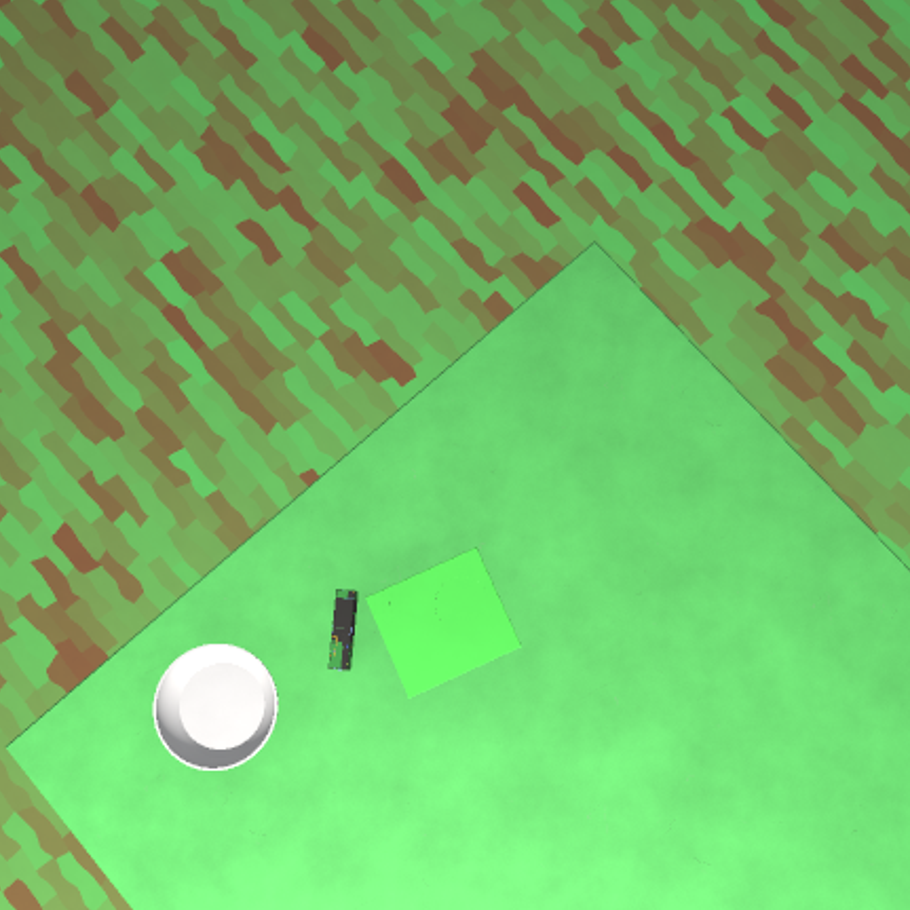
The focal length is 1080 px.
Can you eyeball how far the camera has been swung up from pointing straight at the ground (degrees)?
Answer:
11
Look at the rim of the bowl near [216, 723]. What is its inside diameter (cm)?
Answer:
10
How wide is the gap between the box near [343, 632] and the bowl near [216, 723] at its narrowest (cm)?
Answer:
5
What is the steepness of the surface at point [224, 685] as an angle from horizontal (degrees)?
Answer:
0
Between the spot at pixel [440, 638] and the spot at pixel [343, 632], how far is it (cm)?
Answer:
9
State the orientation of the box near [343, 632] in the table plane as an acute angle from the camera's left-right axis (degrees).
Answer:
85
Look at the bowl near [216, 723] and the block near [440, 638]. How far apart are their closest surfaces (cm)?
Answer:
10
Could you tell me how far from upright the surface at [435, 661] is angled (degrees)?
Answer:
90
